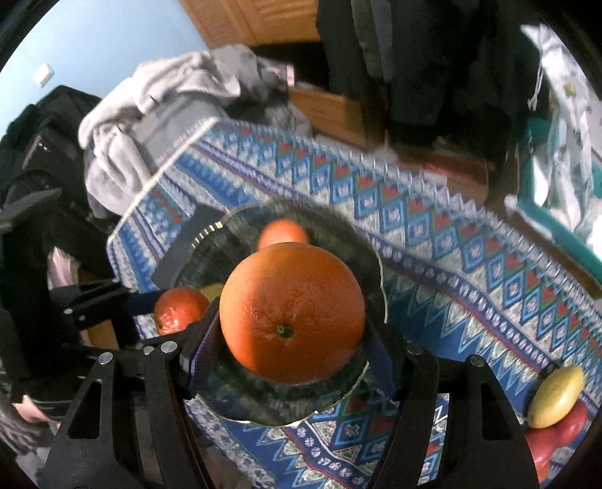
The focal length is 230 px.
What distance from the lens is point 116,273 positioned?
1.163 feet

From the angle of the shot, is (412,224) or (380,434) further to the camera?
(412,224)

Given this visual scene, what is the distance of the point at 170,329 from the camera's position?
0.13m

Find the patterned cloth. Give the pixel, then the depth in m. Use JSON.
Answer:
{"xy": [470, 263], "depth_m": 0.177}

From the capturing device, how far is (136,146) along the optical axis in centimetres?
39.5

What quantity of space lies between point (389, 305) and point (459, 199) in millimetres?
151

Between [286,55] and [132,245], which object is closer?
[132,245]

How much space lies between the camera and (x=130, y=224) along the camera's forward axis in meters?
0.42

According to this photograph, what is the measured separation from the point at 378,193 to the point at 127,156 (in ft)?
1.61

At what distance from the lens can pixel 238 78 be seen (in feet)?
1.82

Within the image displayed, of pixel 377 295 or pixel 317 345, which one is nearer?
pixel 317 345

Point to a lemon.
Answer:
(556, 394)

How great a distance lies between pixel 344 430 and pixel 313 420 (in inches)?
1.38

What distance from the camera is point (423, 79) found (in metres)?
0.27

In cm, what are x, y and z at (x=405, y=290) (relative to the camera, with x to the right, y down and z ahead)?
(11.5, 4.7, 21.0)

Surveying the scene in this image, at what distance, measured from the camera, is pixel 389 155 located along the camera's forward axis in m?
0.73

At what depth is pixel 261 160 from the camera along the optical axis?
355mm

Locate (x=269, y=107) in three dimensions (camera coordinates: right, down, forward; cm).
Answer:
(-7.8, -48.3, 72.6)

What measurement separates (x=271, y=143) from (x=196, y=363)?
1.164 feet

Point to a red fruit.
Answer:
(553, 440)
